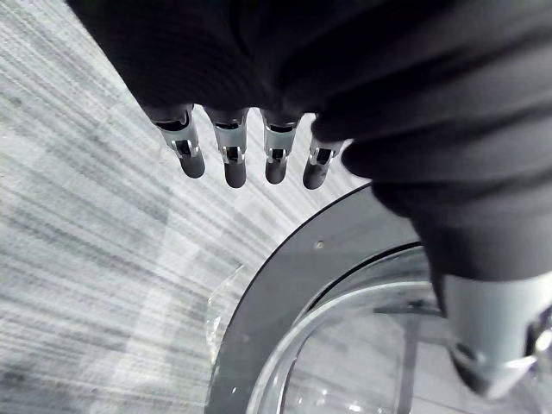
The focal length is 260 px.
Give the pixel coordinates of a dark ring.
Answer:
(276, 292)

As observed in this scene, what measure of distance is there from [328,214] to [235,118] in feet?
0.31

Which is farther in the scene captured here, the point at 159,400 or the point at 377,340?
the point at 159,400

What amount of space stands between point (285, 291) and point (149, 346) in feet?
1.01

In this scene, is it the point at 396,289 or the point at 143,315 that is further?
the point at 143,315

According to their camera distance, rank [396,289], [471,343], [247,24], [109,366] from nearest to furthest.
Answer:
[247,24] < [471,343] < [396,289] < [109,366]

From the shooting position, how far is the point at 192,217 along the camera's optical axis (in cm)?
45.5

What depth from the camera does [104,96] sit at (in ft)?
1.22

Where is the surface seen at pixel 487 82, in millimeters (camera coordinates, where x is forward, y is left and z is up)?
(45, -35, 23)

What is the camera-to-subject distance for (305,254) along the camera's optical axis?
0.19 meters

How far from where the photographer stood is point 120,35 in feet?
0.23

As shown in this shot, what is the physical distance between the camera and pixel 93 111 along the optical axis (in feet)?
1.18

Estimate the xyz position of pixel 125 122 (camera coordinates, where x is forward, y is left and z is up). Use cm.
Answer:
(38.8, 23.5, 13.8)

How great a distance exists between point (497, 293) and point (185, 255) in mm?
431

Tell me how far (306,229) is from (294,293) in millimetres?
47

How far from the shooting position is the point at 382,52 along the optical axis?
48mm

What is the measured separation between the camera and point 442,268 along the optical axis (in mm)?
74

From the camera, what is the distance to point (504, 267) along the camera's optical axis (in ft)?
0.20
